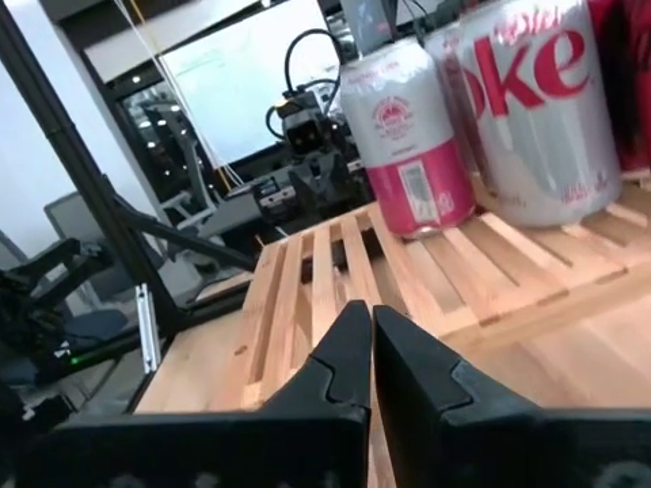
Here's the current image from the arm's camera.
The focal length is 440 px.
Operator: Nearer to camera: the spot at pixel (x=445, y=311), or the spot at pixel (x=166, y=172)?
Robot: the spot at pixel (x=445, y=311)
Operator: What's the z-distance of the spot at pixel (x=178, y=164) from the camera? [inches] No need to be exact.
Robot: 148 inches
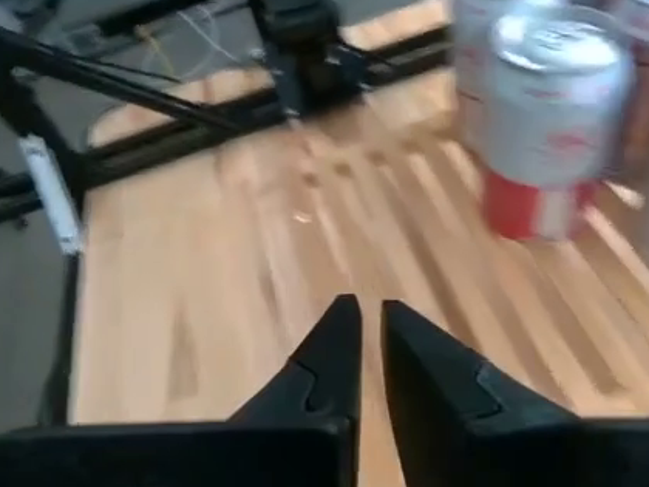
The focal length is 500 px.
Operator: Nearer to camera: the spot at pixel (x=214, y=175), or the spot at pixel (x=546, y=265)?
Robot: the spot at pixel (x=546, y=265)
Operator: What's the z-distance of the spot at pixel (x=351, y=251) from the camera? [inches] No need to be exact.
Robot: 13 inches
